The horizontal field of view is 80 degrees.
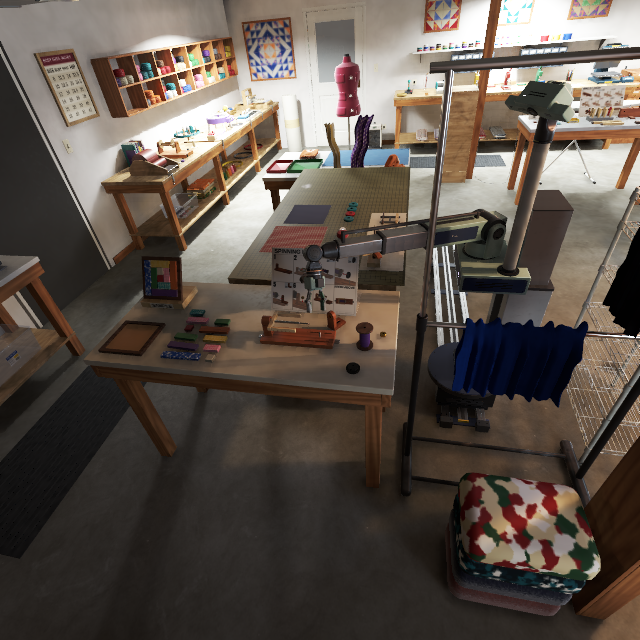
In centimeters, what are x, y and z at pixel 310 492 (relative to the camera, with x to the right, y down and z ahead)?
(-5.0, 90.9, 199.2)

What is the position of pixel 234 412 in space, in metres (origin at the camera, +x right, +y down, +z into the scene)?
(-0.553, 0.598, 2.444)

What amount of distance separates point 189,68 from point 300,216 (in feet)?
12.503

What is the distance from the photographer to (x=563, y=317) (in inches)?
113.92

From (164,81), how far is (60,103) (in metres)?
1.817

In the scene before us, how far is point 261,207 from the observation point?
5.104 metres

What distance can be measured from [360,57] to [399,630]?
7.305m

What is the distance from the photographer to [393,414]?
233.1cm

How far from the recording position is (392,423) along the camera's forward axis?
89.81 inches

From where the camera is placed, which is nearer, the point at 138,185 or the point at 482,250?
the point at 482,250

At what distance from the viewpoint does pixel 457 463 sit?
6.726 feet

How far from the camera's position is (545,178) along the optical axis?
5077mm

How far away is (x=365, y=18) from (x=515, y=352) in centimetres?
657.5

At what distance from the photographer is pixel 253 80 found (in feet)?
22.034

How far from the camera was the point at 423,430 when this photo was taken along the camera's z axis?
7.304ft

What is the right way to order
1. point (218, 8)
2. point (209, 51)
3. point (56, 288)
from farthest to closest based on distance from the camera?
point (218, 8) > point (209, 51) > point (56, 288)

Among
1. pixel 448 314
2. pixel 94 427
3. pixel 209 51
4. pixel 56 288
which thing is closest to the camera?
pixel 94 427

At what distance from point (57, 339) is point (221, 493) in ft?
6.115

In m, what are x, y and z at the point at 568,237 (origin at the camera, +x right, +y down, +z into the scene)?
(2.511, -0.834, 3.820)

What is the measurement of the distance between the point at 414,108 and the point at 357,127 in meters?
3.917

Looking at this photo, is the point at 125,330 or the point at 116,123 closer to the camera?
the point at 125,330

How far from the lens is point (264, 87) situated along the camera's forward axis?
677.3cm

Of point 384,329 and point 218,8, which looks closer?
point 384,329
